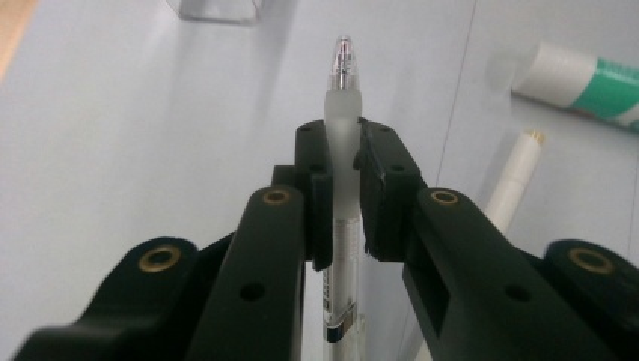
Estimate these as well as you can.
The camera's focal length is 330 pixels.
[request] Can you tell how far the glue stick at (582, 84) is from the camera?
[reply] It's about 153 mm away.
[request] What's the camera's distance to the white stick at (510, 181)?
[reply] Somewhere near 164 mm.
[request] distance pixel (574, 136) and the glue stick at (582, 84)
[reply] Approximately 29 mm.
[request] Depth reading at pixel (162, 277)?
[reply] The depth is 59 mm.
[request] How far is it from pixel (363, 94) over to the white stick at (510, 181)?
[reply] It's about 91 mm.
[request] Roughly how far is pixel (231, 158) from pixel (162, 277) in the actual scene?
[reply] Roughly 141 mm in a straight line.
